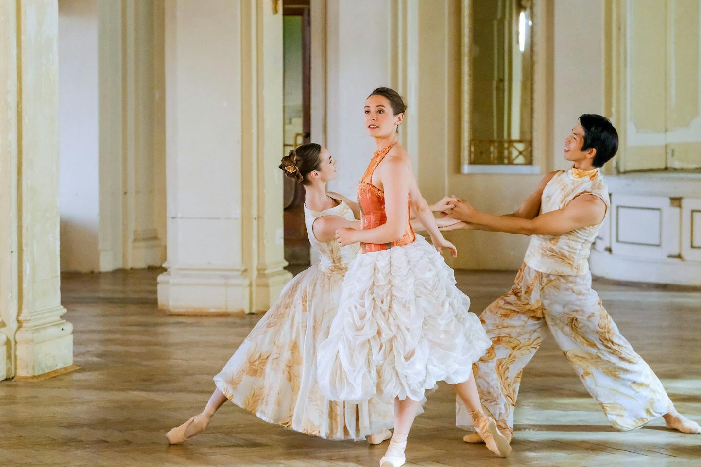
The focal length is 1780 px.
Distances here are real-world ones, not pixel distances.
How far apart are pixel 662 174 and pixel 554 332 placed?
11.3 meters

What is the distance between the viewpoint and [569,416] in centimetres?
804

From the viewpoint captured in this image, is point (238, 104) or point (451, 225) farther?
point (238, 104)

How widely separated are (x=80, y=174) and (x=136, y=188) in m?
1.11

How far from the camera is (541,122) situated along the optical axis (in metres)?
18.5

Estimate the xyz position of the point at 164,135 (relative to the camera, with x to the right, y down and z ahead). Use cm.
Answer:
(-205, -108, 1970)

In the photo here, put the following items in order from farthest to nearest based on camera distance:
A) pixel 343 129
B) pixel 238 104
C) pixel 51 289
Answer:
pixel 343 129, pixel 238 104, pixel 51 289

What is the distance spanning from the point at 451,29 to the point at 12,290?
9.76 m

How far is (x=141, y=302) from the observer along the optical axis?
573 inches

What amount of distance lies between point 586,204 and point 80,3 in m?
11.7

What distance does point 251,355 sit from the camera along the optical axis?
7.12 metres

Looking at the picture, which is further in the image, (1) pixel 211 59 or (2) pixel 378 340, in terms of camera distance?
(1) pixel 211 59

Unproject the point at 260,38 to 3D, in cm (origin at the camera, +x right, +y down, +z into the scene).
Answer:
(-68, -147, 1342)

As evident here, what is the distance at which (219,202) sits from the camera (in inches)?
525

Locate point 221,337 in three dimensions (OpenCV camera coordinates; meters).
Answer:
(-0.84, 0.68, 11.66)

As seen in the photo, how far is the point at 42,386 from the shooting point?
30.2ft

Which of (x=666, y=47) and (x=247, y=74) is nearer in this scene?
(x=247, y=74)

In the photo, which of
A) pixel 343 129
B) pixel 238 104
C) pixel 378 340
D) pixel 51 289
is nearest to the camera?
pixel 378 340

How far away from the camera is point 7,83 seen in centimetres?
946

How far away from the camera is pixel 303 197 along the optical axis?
834 inches

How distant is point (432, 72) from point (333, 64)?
1203 millimetres

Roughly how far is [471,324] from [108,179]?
1247 centimetres

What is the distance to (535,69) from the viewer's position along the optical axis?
60.2ft
